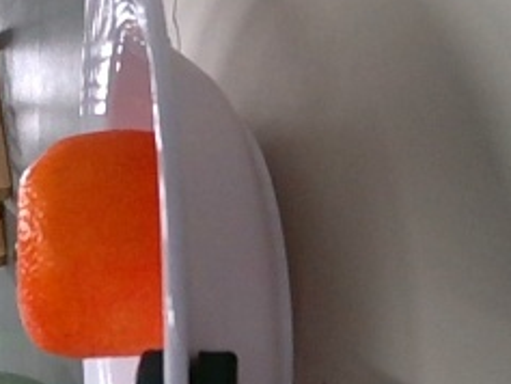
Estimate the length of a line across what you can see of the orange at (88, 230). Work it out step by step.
Real size ≈ 5.9 cm
Opposite edges: (85, 135), (92, 357)
Size in pixels = √((92 − 85)² + (357 − 135)²) = 222 px
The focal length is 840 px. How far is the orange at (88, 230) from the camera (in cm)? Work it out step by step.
Depth = focal length × real size / size in pixels = 840 × 5.9 / 222 = 22.3 cm
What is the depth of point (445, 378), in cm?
15.0
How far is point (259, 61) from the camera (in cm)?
23.4
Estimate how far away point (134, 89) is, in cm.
27.8
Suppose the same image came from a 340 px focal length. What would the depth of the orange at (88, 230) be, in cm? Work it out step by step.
Depth = focal length × real size / size in pixels = 340 × 5.9 / 222 = 9.0 cm
